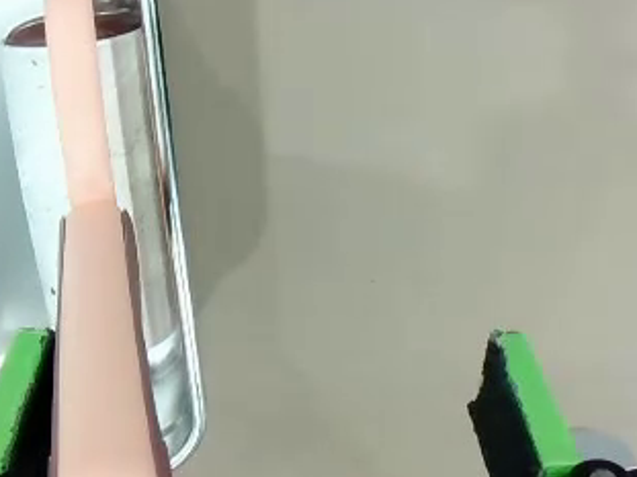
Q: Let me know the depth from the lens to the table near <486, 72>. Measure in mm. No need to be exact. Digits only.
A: 247
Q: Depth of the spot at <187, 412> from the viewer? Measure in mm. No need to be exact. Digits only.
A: 231
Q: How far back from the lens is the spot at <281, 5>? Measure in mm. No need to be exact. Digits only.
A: 229
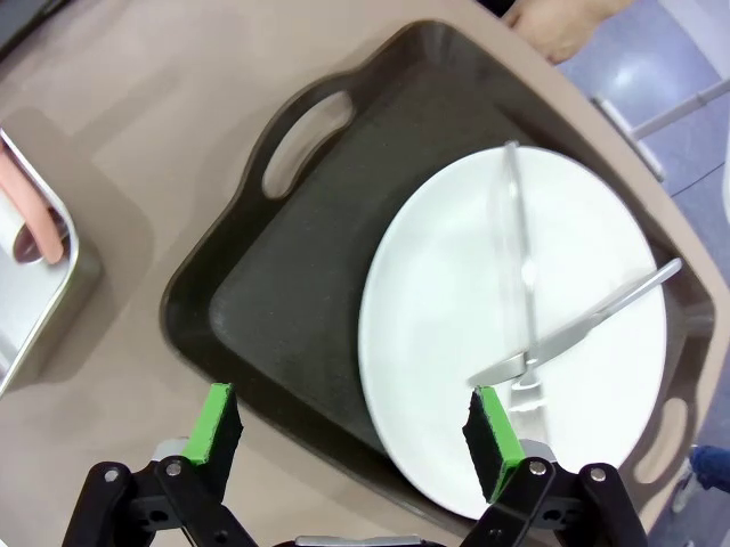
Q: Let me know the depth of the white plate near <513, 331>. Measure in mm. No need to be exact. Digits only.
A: 262
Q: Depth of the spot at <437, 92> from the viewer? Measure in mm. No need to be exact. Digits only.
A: 276
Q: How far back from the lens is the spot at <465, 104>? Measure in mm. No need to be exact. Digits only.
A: 280
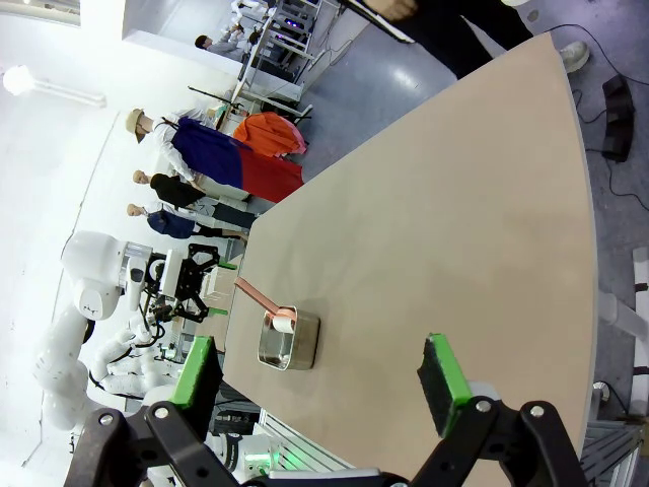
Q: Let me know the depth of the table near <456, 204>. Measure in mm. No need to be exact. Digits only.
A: 466
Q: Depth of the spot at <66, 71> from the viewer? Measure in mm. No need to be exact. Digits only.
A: 3314
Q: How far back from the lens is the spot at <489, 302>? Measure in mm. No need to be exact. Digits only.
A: 379
